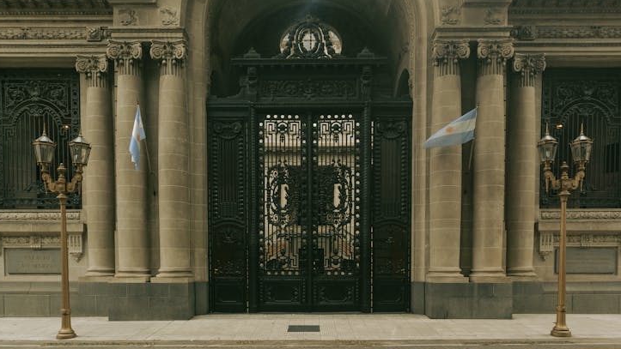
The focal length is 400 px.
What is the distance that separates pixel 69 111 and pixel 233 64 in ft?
19.2

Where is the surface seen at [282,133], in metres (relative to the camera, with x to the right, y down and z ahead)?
(-0.93, -1.35, 13.02)

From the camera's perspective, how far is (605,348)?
9.45 metres

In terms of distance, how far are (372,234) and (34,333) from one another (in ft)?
32.4

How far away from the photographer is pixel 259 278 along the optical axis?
12.9 meters

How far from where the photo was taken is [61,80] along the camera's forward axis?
44.2ft

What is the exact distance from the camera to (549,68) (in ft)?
43.6

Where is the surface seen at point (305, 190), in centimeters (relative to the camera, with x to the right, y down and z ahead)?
(-17, 53, 1289)

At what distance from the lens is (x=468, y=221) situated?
1233cm

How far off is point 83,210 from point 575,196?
645 inches

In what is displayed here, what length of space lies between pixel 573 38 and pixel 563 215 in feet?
21.2

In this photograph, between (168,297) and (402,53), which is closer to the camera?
(168,297)

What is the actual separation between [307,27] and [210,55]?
136 inches

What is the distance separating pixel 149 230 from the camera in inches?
486

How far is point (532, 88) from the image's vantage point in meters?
12.7

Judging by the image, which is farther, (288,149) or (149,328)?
(288,149)

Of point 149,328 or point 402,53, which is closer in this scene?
point 149,328

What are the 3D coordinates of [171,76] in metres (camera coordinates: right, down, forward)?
(-4.22, -2.97, 12.06)

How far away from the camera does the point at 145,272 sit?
12.0 metres

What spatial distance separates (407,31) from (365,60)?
79.2 inches

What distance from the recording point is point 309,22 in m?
13.7
